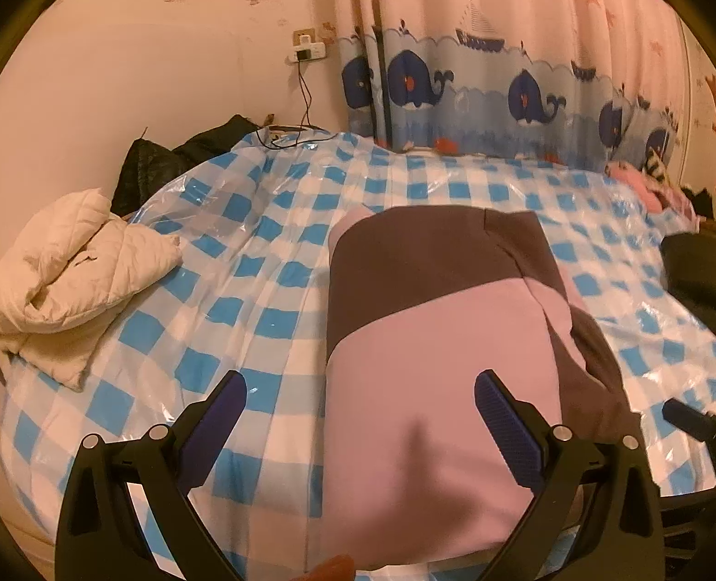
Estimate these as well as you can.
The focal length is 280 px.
the surface at (x=433, y=392) depth from viewpoint ... 17 cm
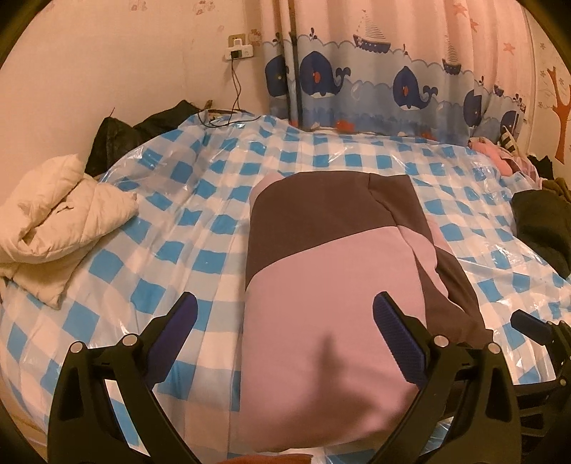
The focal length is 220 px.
the surface at (x=267, y=110) depth from viewpoint ... 103 cm
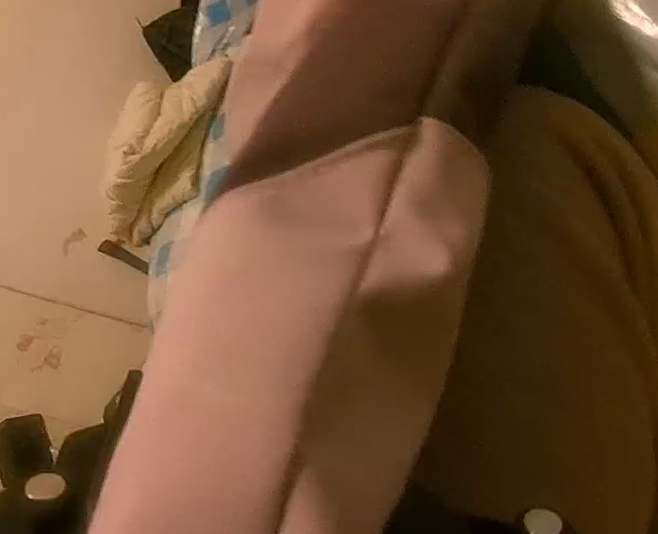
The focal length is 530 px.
the surface at (x=40, y=379) depth from viewpoint ... 93 cm
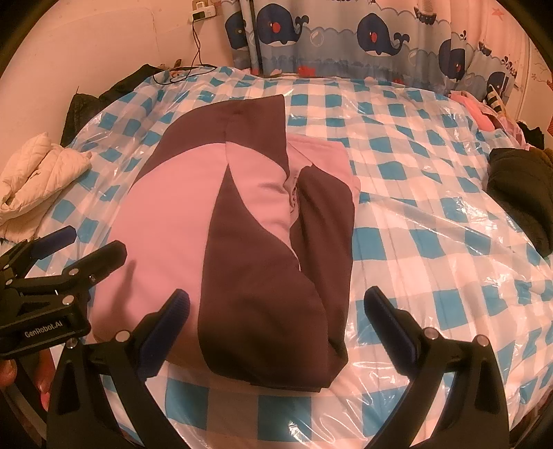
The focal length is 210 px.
the surface at (x=106, y=282) depth from viewpoint ... 15 cm
